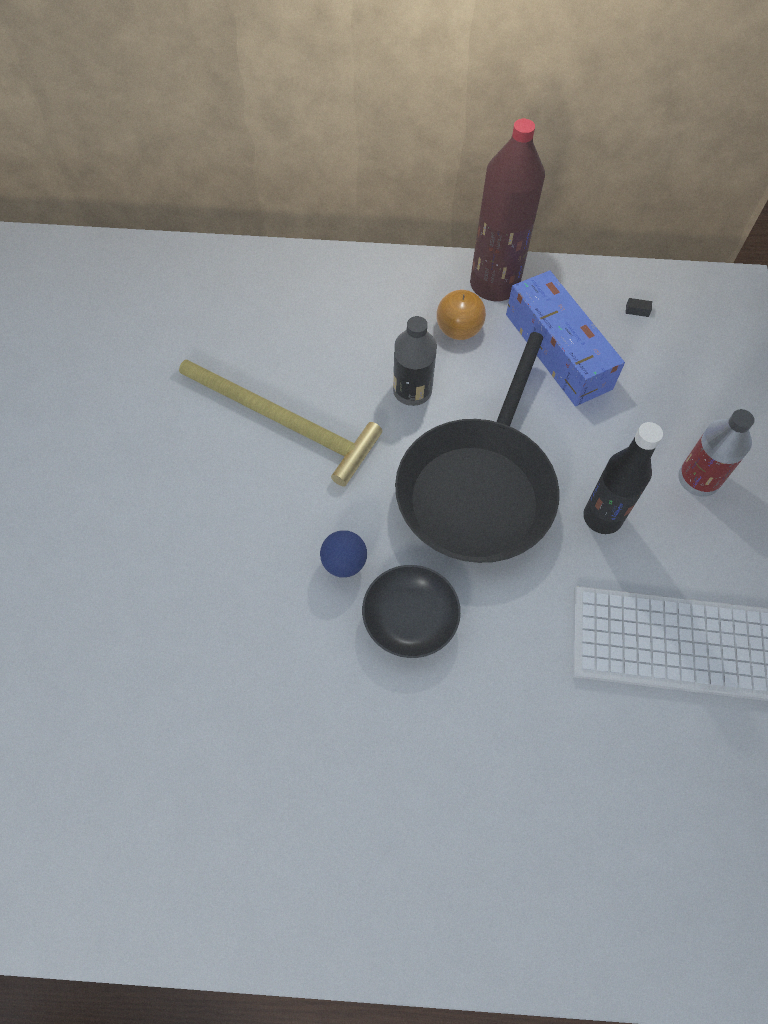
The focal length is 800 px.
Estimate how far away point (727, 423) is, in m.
1.101
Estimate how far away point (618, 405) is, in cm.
128.9
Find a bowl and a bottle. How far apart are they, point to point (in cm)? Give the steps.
Bowl: at (411, 611), depth ≈ 112.1 cm
Bottle: at (717, 454), depth ≈ 111.8 cm
Difference in the image plane ≈ 48.1 cm
Depth difference = 112.1 − 111.8 = 0.3 cm
Distance = √(difference in the image plane² + depth difference²) = √(48.1² + 0.3²) = 48.1 cm
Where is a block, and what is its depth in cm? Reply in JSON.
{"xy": [638, 307], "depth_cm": 136.0}
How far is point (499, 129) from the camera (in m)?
1.379
